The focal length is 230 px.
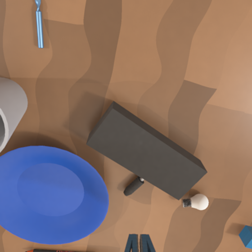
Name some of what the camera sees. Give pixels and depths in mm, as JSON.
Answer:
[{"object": "bulb", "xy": [196, 202], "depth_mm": 314}, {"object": "plate", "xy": [50, 195], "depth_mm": 321}, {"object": "plug", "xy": [134, 186], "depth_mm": 308}, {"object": "block", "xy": [145, 151], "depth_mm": 268}]

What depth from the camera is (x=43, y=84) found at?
262mm

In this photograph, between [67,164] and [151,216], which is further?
[151,216]

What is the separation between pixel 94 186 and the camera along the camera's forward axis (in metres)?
0.304

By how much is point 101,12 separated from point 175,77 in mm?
106

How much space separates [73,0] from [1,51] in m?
0.095

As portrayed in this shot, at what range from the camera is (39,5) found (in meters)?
0.226

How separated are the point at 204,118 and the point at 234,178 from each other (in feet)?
0.347

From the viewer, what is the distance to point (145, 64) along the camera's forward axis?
25.5 cm

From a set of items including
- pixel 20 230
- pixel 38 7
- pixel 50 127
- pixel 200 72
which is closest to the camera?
pixel 38 7

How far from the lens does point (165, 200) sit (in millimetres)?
333

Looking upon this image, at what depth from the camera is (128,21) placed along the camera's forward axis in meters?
0.238

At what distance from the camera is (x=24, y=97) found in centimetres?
25.7

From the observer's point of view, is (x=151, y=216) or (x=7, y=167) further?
(x=151, y=216)

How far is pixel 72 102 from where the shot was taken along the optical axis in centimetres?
27.1

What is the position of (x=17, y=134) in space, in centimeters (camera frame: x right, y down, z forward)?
(-13.6, 1.0, 28.7)

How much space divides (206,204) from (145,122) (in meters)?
0.143

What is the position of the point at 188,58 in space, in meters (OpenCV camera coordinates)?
(0.070, -0.075, 0.254)
